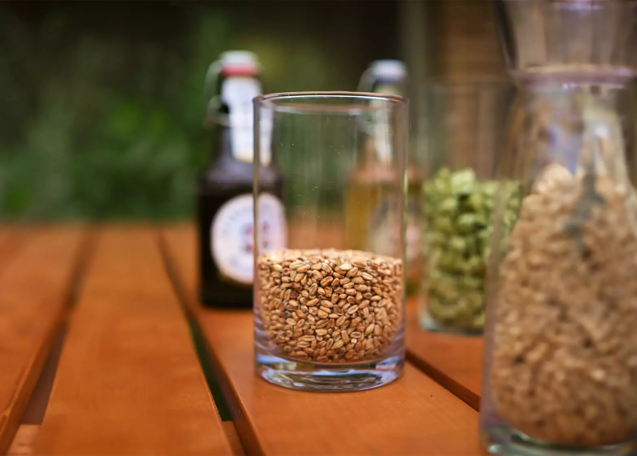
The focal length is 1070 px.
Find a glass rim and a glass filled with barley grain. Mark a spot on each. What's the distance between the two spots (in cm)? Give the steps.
Glass rim: at (326, 94), depth ≈ 57.3 cm
Glass filled with barley grain: at (317, 260), depth ≈ 56.6 cm
Gap in the image plane ≈ 8.8 cm
Depth gap = 57.3 − 56.6 = 0.7 cm
Straight-line distance = √(gap in the image plane² + depth gap²) = √(8.8² + 0.7²) = 8.8 cm
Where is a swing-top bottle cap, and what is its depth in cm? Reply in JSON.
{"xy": [239, 63], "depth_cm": 78.7}
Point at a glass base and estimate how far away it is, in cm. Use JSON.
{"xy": [328, 374], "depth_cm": 55.7}
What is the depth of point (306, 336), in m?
0.556
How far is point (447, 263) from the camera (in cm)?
68.8
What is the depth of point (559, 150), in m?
0.468
